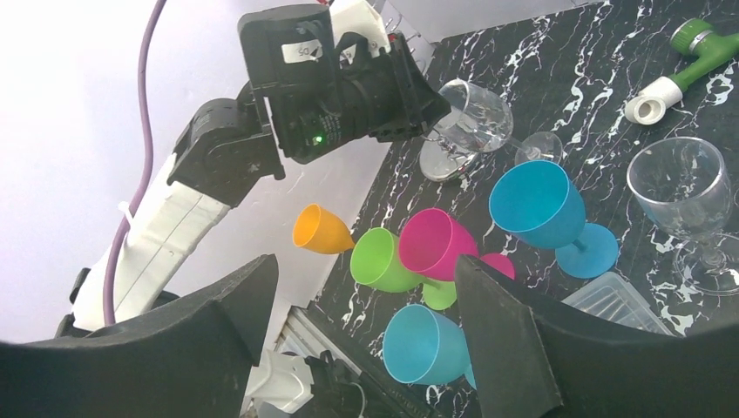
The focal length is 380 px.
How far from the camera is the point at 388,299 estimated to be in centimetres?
70.0

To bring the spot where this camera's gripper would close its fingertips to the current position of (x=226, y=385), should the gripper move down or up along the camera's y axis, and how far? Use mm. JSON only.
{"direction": "down", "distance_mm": 25}

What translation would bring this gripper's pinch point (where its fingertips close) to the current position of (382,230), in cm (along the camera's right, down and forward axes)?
(1.9, 0.6, 38.6)

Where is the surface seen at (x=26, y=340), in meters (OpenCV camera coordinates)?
(-0.577, 0.215, 0.628)

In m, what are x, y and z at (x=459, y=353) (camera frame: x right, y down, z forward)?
(0.099, 0.156, 0.417)

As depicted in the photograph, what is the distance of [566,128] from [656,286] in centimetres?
26.4

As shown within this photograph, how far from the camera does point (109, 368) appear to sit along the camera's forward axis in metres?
0.054

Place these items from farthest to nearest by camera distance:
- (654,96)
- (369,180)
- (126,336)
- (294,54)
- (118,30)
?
1. (369,180)
2. (118,30)
3. (654,96)
4. (294,54)
5. (126,336)

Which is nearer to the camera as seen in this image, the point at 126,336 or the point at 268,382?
the point at 126,336

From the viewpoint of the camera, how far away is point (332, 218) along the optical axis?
0.693 m

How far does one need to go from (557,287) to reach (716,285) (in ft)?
0.514

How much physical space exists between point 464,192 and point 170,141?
54.1 cm

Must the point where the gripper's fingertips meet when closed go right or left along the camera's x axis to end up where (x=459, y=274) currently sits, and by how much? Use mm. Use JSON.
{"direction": "right", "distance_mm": 35}

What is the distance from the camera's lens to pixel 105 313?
0.323 metres

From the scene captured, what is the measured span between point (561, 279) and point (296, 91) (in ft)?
1.336

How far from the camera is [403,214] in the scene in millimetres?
760

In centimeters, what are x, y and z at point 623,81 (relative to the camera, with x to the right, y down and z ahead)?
(36.4, -18.9, 53.7)

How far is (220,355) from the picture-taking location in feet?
0.306

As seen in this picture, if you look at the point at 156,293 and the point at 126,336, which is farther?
the point at 156,293

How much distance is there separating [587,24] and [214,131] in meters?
0.636

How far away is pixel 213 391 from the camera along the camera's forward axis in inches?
3.49

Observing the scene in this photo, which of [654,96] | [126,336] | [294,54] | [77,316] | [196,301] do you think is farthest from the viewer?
[654,96]

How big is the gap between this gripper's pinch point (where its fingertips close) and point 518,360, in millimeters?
74

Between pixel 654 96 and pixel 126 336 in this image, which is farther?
pixel 654 96

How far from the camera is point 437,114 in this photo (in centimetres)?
40.9

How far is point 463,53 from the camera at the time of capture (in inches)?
32.71

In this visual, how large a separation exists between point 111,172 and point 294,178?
340mm
